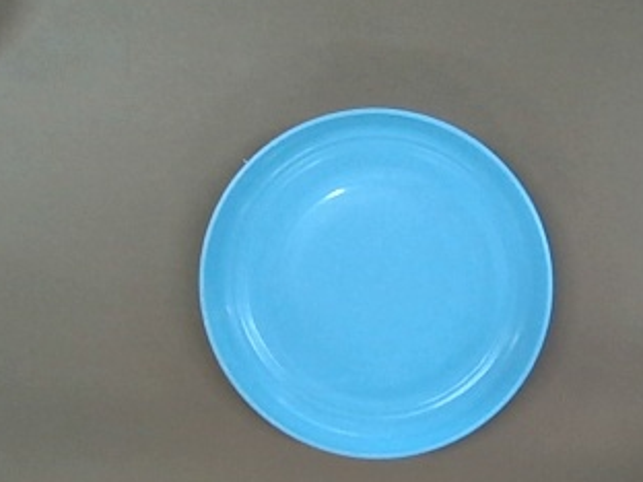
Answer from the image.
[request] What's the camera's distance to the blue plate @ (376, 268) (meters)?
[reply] 0.469
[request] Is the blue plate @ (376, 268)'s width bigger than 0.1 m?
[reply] yes
